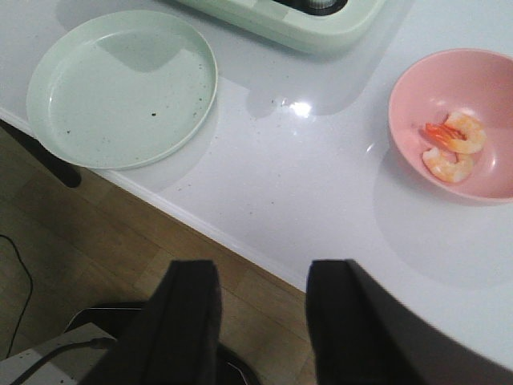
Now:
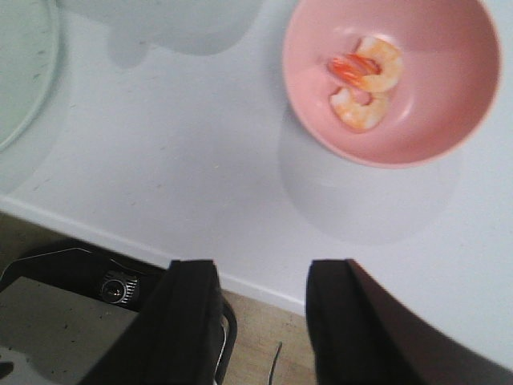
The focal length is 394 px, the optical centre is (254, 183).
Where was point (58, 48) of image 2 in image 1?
[213, 98]
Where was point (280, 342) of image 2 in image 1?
out of view
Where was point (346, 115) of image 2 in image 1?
[436, 167]
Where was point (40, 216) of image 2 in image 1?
[176, 213]
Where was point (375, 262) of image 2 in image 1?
[456, 300]
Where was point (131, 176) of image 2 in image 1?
[250, 193]
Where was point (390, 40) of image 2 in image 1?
[474, 116]
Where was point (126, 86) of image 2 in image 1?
[256, 129]
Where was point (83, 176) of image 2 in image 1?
[214, 189]
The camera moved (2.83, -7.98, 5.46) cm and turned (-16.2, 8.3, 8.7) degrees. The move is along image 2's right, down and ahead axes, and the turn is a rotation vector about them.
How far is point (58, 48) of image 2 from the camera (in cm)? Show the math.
Same point in image 1: (213, 98)
Lens distortion: small
With the camera's turn undone = (213, 98) rotated by (16.2, -8.3, -8.7) degrees = (122, -21)
Disparity in y = -21 - 48 = -69 px
Pixels from centre = -21 - 183 = -204 px
Depth = (focal length × move down - pixels from centre × move ahead) / disparity = (394 × (-7.98) - (-204) × 5.46) / (-69) = (-3144.12 - (-1113.84)) / (-69) = -2030.28 / (-69) = 29.4 cm
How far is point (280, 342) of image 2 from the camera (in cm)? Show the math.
Same point in image 1: out of view, so can't triangulate
Estimated depth ≈ 102.2 cm
